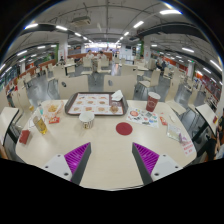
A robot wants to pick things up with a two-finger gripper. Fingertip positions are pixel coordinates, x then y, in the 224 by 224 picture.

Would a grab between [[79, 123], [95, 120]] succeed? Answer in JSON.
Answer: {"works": true}

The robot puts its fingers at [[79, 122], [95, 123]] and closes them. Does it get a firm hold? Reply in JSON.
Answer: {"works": true}

